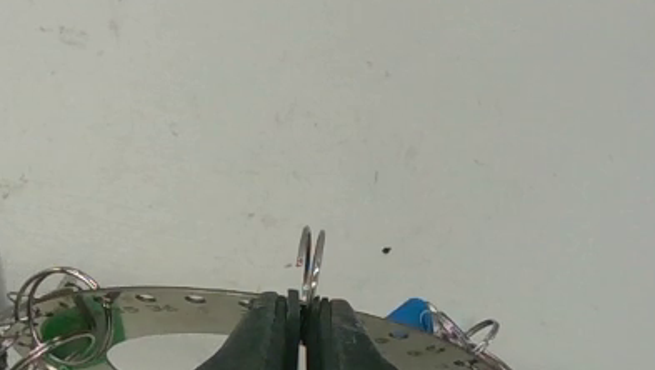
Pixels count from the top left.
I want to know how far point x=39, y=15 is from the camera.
566 mm
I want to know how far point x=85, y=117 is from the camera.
527 mm
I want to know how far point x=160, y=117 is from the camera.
539 mm
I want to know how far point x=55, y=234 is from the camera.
476 mm
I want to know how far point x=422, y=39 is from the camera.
629 mm
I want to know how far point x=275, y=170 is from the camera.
533 mm
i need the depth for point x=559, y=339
505 mm
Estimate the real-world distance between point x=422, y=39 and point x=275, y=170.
191 mm
